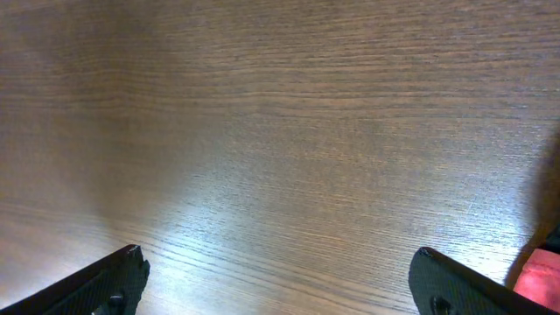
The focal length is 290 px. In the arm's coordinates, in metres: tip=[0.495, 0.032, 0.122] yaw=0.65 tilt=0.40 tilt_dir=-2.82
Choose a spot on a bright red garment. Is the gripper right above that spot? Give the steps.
Bright red garment: at (542, 273)
Spot straight below the gripper: (343, 155)
Offset right in the image ≈ 0.126 m
Offset up in the image ≈ -0.057 m
Image right, in the arm's axes = (cos(yaw), sin(yaw)) = (cos(0.65), sin(0.65)) = (0.796, 0.605)
Image up, in the arm's axes = (-sin(yaw), cos(yaw)) = (-0.605, 0.796)
Move = offset right × image right + offset up × image up = 0.126 × (0.796, 0.605) + (-0.057) × (-0.605, 0.796) = (0.135, 0.031) m
New position = tip + move = (0.495, 0.032) + (0.135, 0.031) = (0.630, 0.063) m
Length of the move = √(0.135² + 0.031²) = 0.139 m
Lined up (within 0.02 m)? 0.139 ≥ 0.02, so no
